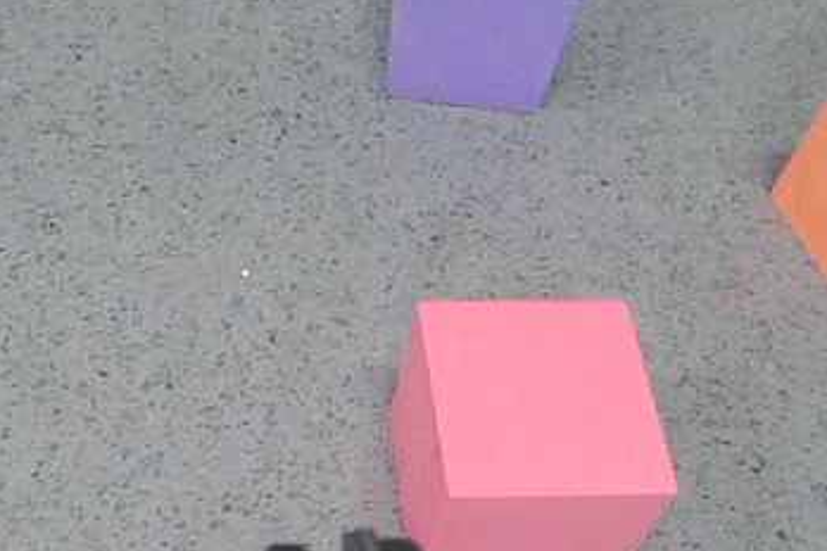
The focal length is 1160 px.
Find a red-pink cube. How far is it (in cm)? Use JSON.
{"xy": [533, 459], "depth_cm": 29.5}
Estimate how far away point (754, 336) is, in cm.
40.3
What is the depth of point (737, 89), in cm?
47.2
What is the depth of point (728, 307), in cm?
40.8
